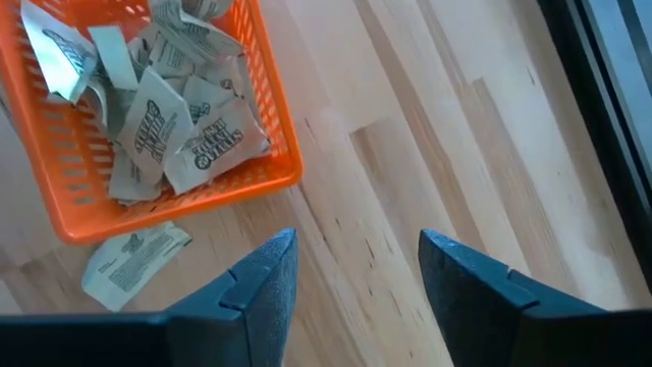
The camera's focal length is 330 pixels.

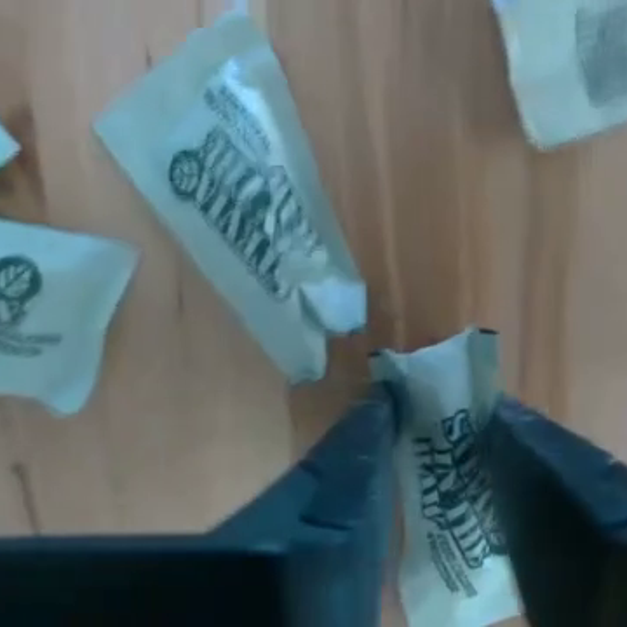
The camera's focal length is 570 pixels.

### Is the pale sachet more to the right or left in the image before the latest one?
left

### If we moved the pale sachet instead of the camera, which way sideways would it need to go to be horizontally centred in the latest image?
right

